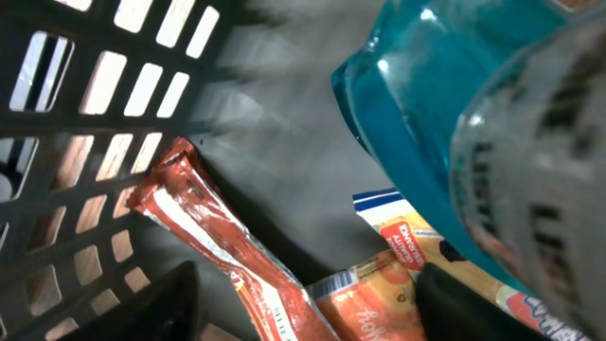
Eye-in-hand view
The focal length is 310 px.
**A point further along the ray from the orange packet located at 374,302 past the long red packet located at 219,238 lies on which side of the long red packet located at 219,238, left or right?**
Left

**Which way would a fan aimed from the long red packet located at 219,238 at the orange packet located at 374,302 push the air, left or right as seen by the camera?**
Right

